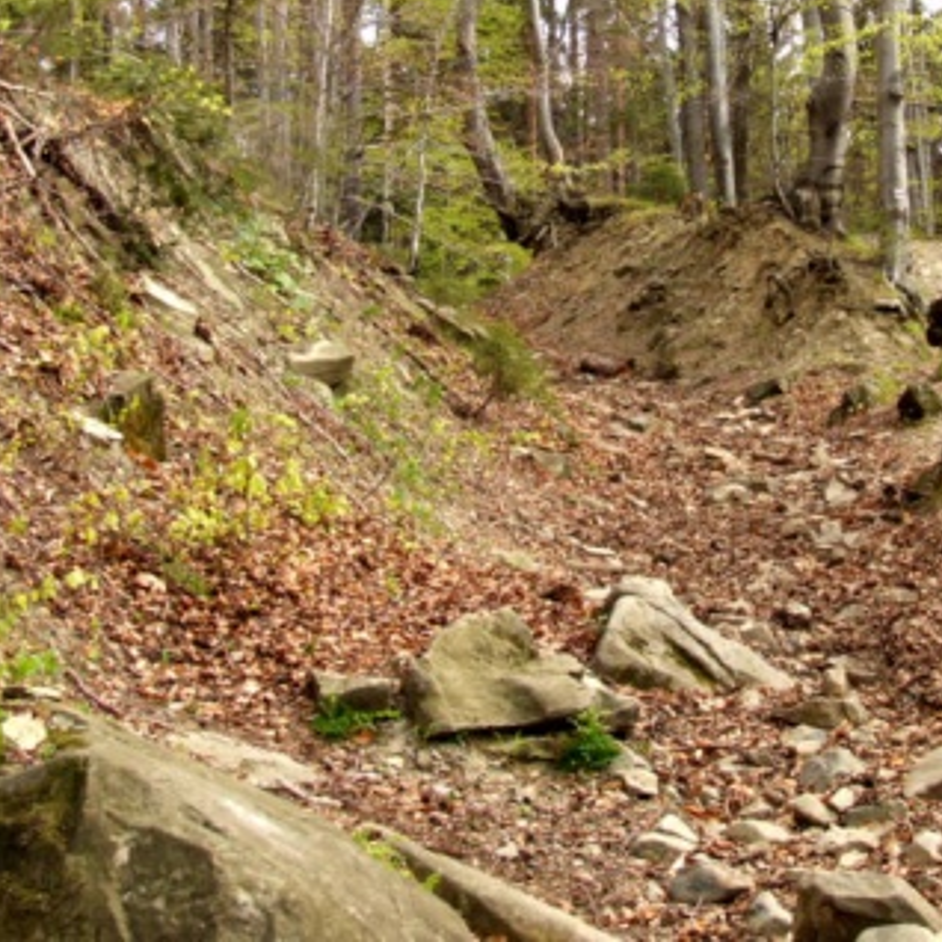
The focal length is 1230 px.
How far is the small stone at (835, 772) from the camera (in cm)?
535.9
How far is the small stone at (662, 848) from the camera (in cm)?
469.5
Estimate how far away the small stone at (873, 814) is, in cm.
496.1
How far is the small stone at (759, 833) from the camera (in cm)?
485.2
